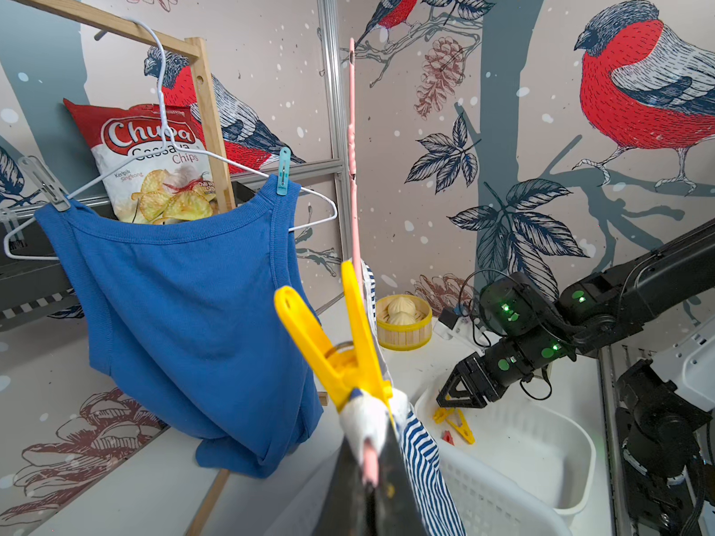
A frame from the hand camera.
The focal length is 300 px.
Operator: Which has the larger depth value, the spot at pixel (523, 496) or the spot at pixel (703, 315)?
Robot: The spot at pixel (703, 315), it's more distant.
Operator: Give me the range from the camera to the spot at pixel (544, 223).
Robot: Approximately 28.0 inches.
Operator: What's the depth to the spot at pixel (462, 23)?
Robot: The camera is 26.1 inches from the spot at pixel (462, 23).
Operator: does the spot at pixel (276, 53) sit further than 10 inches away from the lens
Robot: Yes.
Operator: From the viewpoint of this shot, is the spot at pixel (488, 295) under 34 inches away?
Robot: Yes.
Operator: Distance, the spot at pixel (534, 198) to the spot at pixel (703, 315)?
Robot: It's about 15.4 inches.
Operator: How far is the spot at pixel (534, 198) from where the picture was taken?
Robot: Somewhere near 27.7 inches.
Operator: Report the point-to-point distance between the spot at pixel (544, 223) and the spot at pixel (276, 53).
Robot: Around 29.7 inches, point to point.
